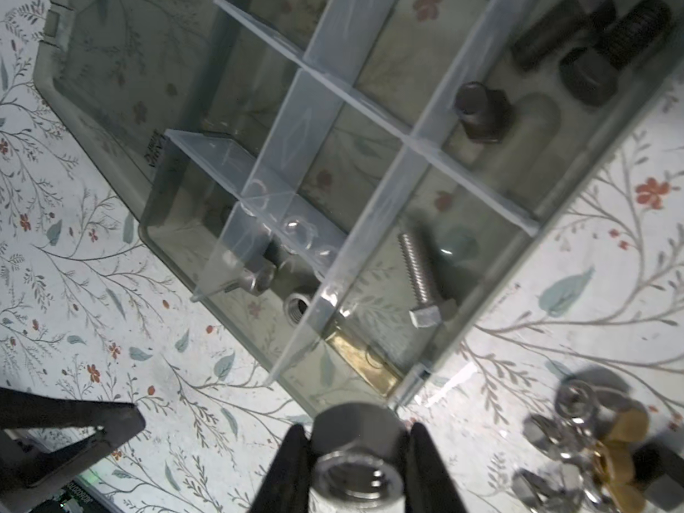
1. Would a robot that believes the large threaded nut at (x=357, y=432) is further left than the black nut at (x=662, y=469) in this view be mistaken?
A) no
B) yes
A)
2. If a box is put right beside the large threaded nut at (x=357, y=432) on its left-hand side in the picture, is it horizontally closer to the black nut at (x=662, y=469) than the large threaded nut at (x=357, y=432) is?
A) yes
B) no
B)
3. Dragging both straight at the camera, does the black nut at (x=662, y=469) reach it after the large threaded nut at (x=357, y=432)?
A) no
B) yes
B)
